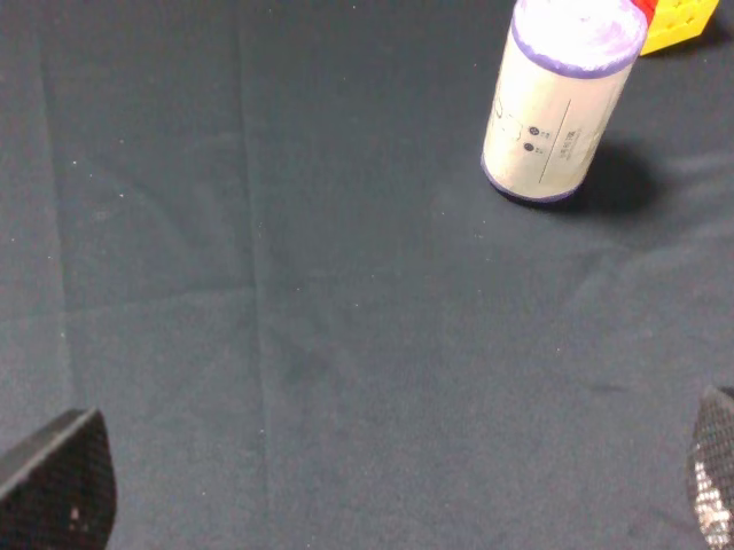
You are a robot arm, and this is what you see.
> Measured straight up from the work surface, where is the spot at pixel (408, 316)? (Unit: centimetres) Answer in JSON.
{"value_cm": 0}
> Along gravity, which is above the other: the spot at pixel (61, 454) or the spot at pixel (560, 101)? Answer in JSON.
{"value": "spot at pixel (61, 454)"}
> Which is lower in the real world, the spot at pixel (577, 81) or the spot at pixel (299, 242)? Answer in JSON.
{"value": "spot at pixel (299, 242)"}
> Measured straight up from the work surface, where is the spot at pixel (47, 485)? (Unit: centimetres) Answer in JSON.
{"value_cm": 25}
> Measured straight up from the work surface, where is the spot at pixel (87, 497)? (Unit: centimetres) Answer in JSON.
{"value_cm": 24}
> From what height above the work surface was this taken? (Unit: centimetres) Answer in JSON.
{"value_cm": 35}
